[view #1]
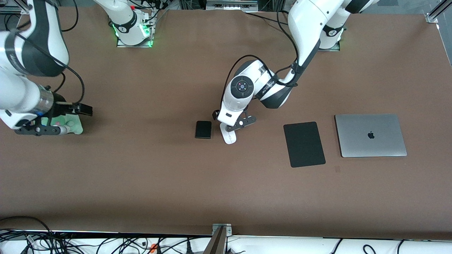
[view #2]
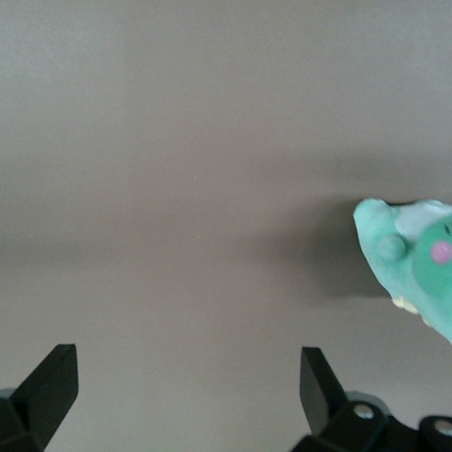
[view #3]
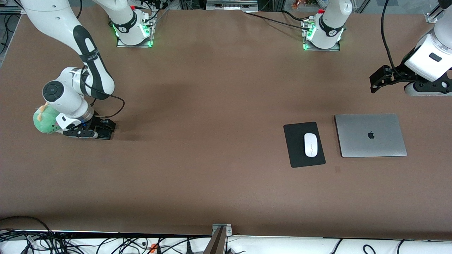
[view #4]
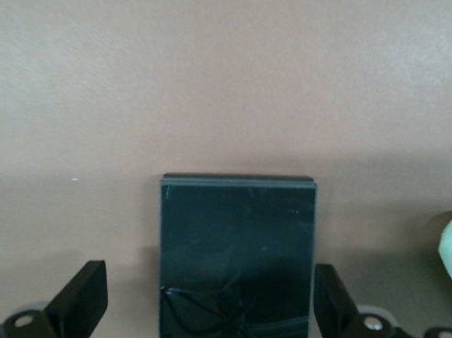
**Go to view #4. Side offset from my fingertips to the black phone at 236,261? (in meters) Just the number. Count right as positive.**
0.011

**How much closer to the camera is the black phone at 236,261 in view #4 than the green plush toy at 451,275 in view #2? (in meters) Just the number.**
0.130

